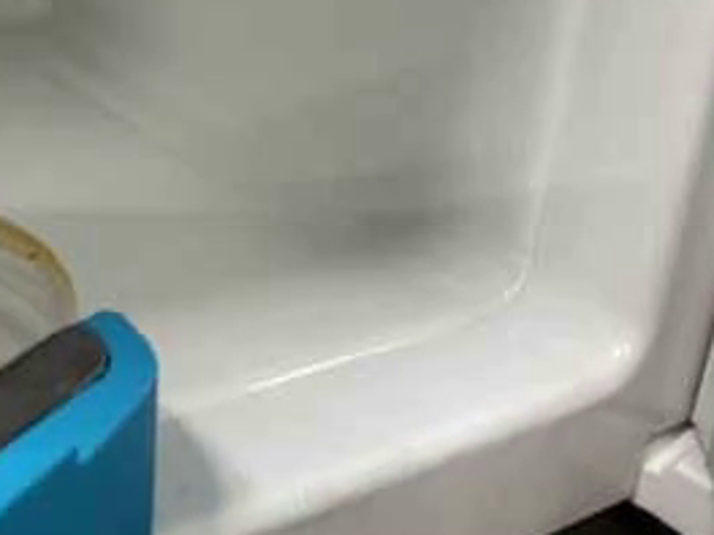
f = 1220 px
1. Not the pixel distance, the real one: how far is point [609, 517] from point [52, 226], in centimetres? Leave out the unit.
14.7
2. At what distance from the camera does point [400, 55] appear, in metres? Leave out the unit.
0.296
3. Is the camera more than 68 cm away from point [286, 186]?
no
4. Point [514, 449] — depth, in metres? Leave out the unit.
0.241
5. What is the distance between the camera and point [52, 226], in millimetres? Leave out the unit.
297
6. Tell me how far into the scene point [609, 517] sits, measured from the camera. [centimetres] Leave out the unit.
27.9
